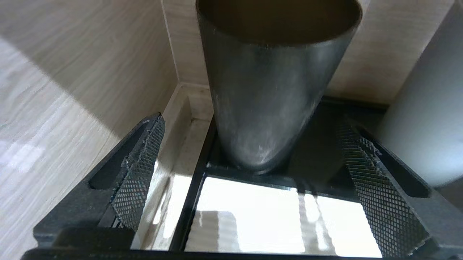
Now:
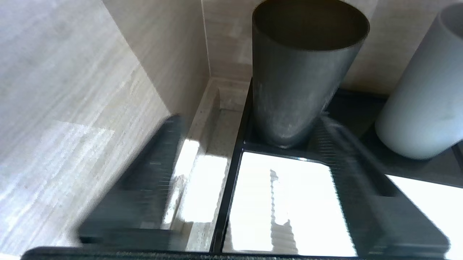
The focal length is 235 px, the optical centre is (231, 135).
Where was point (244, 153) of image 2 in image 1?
[207, 178]
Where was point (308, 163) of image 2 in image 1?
[287, 192]
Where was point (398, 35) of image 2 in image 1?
[399, 32]
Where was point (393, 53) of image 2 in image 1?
[393, 54]
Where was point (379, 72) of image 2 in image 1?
[376, 77]
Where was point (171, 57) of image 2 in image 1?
[106, 56]
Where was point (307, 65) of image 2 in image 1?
[273, 67]
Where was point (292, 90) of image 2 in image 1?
[258, 103]
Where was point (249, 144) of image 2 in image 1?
[214, 167]
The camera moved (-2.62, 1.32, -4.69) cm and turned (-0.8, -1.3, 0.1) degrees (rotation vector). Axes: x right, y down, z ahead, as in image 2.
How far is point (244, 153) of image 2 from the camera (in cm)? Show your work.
Same point in image 1: (207, 178)
Lens distortion: small
Without the rotation = (207, 178) rotated by (0.8, 1.3, -0.1) degrees = (213, 175)
Disparity in x = 213 - 244 = -31 px
Pixels from centre = 213 - 231 = -18 px
Depth = (focal length * move right - pixels from centre * move ahead) / disparity = (235 * (-2.62) - (-18) * (-4.69)) / (-31) = (-615.7 - 84.42) / (-31) = -700.12 / (-31) = 22.6 cm
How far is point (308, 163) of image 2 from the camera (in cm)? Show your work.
Same point in image 1: (287, 192)
Lens distortion: small
Without the rotation = (287, 192) rotated by (0.8, 1.3, -0.1) degrees = (293, 189)
Disparity in y = 189 - 163 = 26 px
Pixels from centre = 189 - 135 = 54 px
Depth = (focal length * move down - pixels from centre * move ahead) / disparity = (235 * 1.32 - 54 * (-4.69)) / 26 = (310.2 - (-253.26)) / 26 = 563.46 / 26 = 21.7 cm
